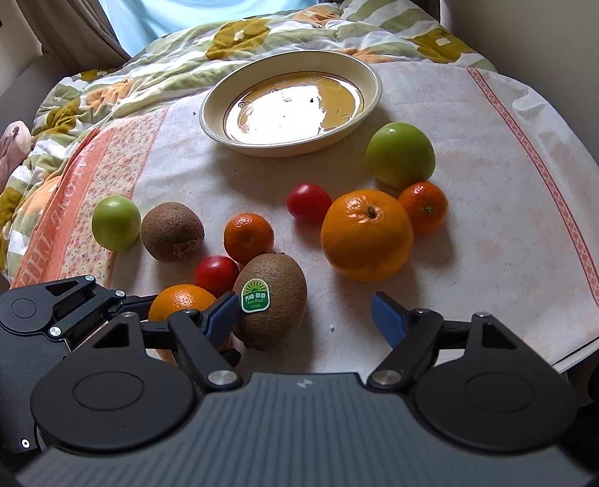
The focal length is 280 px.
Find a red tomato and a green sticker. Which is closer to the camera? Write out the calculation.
Red tomato: at (309, 202), depth ≈ 20.8 cm
Green sticker: at (254, 293), depth ≈ 16.1 cm
Compare the depths: 16.1 < 20.8
Closer: green sticker
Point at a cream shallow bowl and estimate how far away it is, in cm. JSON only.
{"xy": [340, 64], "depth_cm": 30.4}
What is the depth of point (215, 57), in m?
0.801
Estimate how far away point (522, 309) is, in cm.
15.7
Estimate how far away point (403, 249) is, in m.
0.165
